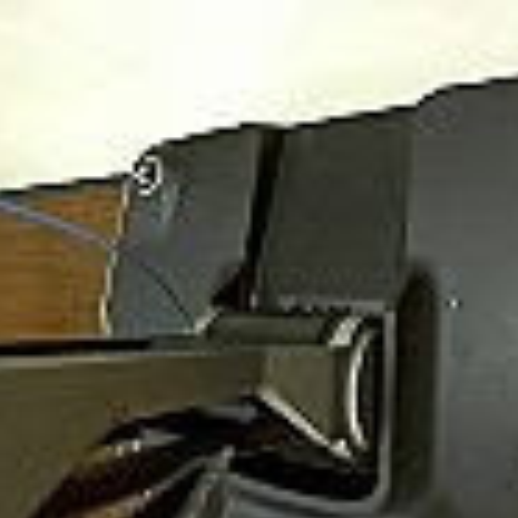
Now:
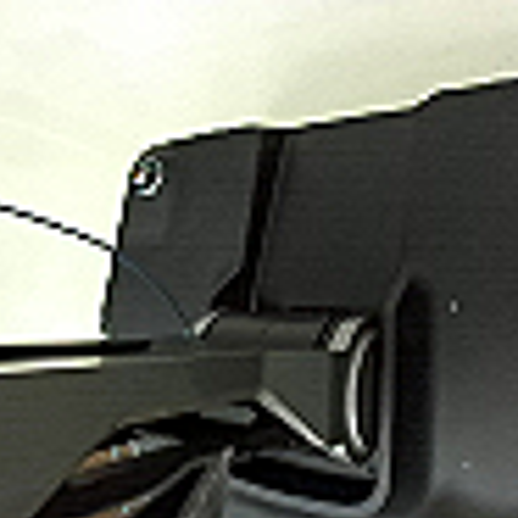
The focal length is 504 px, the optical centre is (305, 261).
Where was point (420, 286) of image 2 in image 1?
[420, 284]
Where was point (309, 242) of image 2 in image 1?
[309, 240]
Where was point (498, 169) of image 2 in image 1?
[498, 166]
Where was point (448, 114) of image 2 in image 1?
[447, 111]
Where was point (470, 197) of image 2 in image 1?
[470, 194]
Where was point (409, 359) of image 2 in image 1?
[410, 356]
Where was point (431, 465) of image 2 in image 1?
[433, 461]
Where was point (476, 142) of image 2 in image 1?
[475, 138]
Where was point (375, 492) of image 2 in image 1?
[377, 489]
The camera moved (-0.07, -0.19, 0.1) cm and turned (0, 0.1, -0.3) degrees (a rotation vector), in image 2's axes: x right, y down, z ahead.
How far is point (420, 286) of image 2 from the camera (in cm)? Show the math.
In image 1: (420, 284)
Lens distortion: small
Corrected for the turn = (420, 284) rotated by (0, -0.1, 0.3) degrees = (419, 285)
Disparity in x = 419 - 420 = -1 px, too small to triangulate
Depth ≈ 46.0 cm
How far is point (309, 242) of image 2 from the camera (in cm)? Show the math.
In image 1: (309, 240)
Lens distortion: small
Corrected for the turn = (309, 240) rotated by (0, -0.1, 0.3) degrees = (308, 240)
Disparity in y = 240 - 242 = -2 px, too small to triangulate
Depth ≈ 58.4 cm
